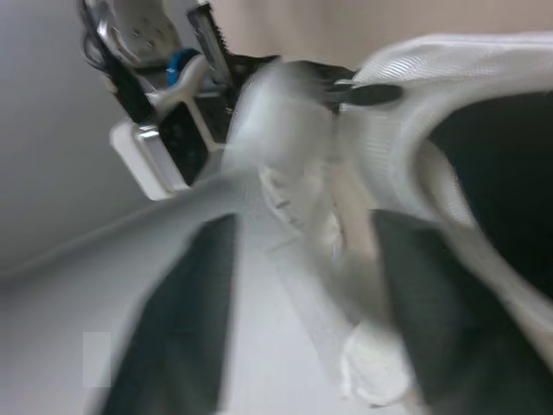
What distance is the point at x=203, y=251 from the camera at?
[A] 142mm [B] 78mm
B

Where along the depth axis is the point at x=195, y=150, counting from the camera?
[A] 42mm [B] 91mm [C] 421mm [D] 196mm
D

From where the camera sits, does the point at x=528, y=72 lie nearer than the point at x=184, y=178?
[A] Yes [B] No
A

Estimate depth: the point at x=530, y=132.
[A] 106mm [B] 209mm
A

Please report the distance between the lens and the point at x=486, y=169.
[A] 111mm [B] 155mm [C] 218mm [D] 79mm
A

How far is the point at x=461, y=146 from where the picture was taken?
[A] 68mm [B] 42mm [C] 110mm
C

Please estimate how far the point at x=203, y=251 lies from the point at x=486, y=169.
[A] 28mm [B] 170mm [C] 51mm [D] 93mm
D

